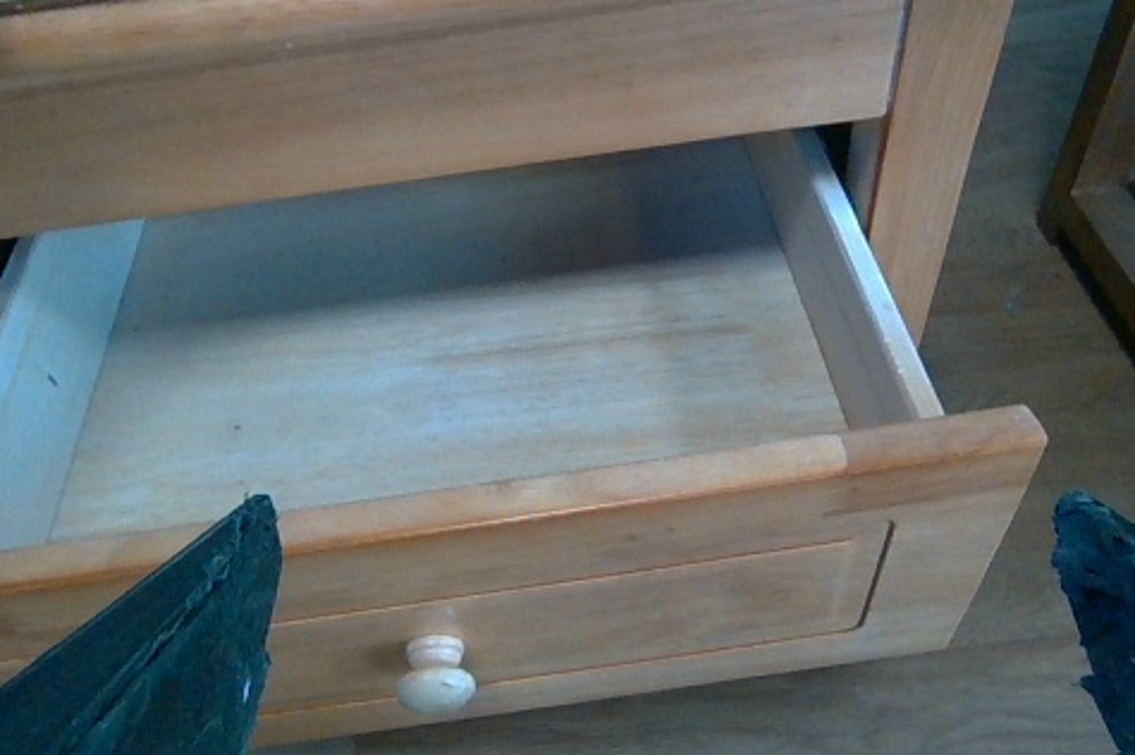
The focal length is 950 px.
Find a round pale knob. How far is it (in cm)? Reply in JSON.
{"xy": [436, 689], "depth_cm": 29.3}
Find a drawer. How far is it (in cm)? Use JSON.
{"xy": [596, 419], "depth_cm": 41.0}
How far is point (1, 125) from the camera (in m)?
0.312
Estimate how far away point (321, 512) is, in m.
0.268
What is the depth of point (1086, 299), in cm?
77.8
